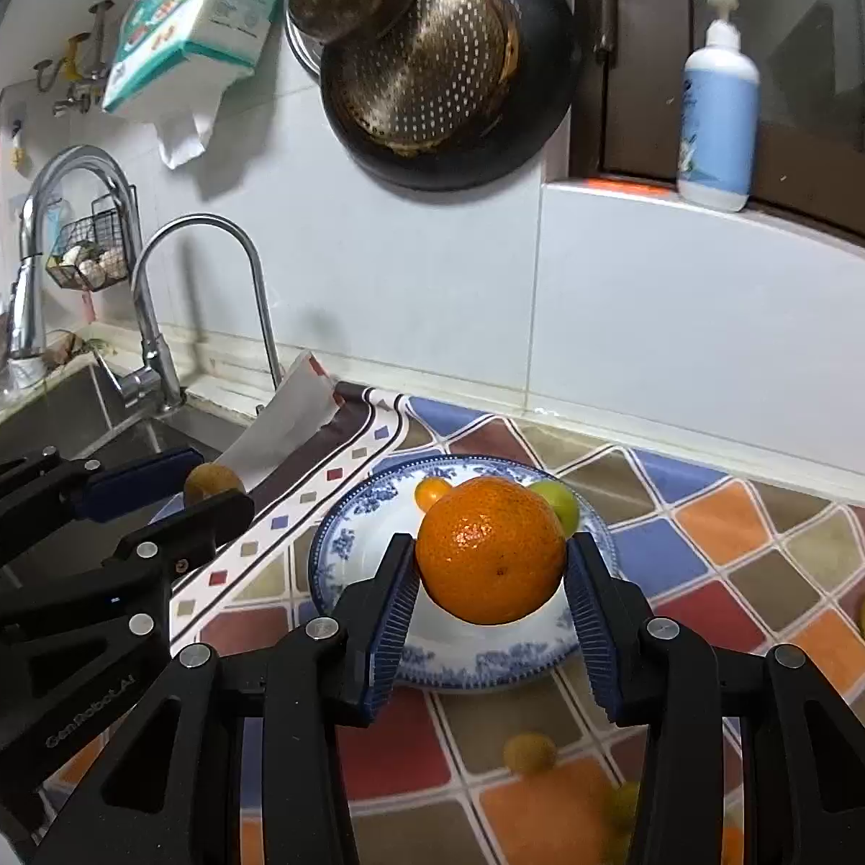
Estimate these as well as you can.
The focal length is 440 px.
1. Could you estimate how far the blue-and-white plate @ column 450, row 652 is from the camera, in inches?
approx. 9.5in
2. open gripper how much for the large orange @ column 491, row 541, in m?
approx. 0.039m
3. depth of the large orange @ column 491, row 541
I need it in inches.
approx. 4.3in
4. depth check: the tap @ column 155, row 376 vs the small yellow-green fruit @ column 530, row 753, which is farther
the tap
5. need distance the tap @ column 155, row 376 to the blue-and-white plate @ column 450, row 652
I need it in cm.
approx. 53.0cm
